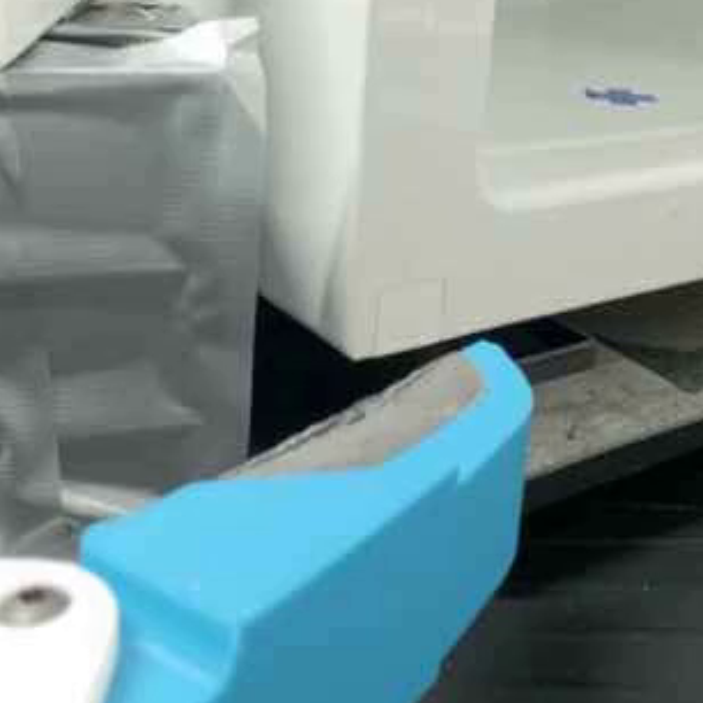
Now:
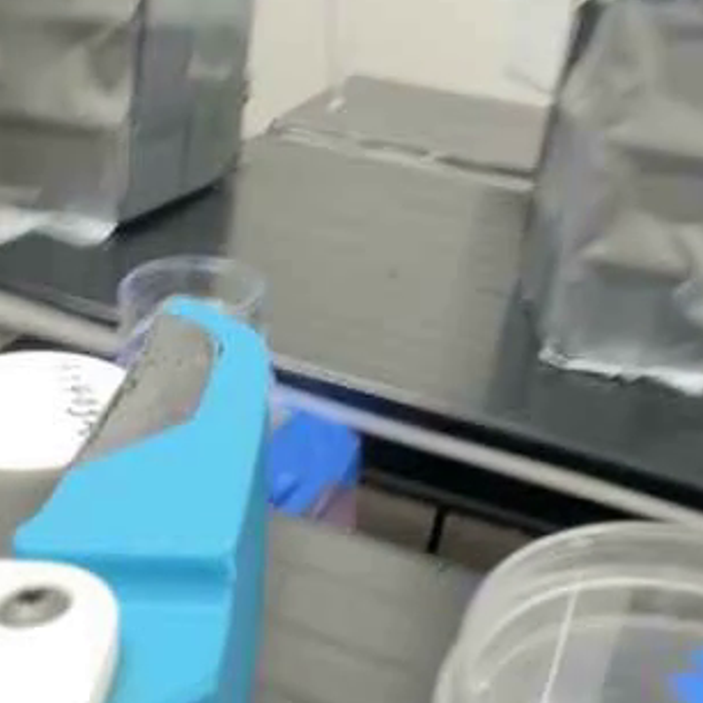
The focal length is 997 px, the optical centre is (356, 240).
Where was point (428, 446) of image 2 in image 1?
out of view
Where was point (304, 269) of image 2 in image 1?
out of view
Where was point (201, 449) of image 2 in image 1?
on the gripper
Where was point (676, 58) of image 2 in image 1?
out of view
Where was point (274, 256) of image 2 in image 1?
out of view
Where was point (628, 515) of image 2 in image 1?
out of view
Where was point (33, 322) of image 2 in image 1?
out of view
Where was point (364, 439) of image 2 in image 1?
out of view
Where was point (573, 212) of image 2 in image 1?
out of view
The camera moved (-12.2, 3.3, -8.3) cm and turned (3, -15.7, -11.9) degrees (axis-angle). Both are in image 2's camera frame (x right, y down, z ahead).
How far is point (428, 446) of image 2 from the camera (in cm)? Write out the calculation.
In image 1: out of view, so can't triangulate
Depth by eye ≈ 27.5 cm
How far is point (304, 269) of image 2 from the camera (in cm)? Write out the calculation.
In image 1: out of view, so can't triangulate
Depth by eye ≈ 36.0 cm
